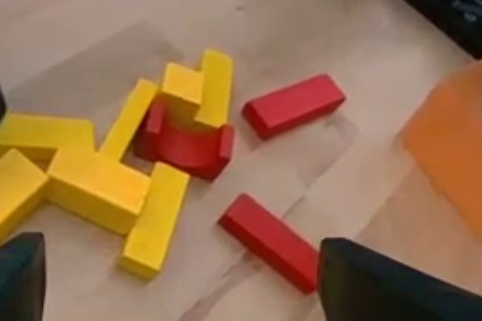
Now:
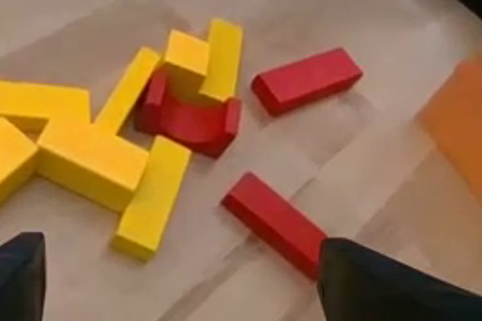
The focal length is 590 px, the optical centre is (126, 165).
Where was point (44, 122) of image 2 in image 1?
[53, 152]
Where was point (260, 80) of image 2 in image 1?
[250, 107]
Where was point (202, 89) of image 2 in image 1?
[197, 117]
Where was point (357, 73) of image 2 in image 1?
[341, 97]
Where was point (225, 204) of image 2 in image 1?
[222, 224]
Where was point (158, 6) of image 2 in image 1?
[153, 38]
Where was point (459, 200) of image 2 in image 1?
[440, 214]
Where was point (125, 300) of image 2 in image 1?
[133, 316]
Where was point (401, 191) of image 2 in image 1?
[385, 207]
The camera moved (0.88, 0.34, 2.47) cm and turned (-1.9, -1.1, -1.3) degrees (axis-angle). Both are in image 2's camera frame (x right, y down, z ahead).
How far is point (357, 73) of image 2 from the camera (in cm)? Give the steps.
In image 1: (341, 97)
Lens distortion: small
Without the rotation = (341, 97) rotated by (1.9, 1.1, 1.3) degrees = (357, 82)
Disparity in y = 82 - 73 = 9 px, too small to triangulate
Depth ≈ 44.7 cm
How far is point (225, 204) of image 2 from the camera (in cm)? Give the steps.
In image 1: (222, 224)
Lens distortion: small
Without the rotation = (222, 224) rotated by (1.9, 1.1, 1.3) degrees = (232, 207)
Disparity in x = 232 - 225 = 7 px, too small to triangulate
Depth ≈ 36.7 cm
